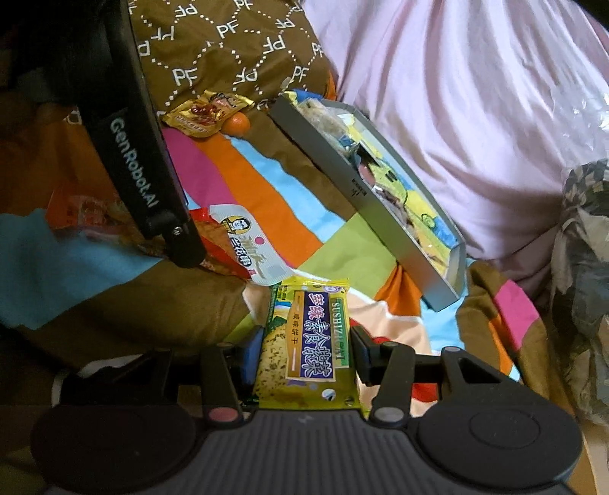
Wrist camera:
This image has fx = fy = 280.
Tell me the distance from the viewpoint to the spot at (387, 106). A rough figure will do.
About 47 centimetres from the camera.
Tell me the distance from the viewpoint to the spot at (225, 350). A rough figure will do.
About 9 centimetres from the camera.
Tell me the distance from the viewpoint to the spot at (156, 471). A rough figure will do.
About 3 centimetres from the camera.
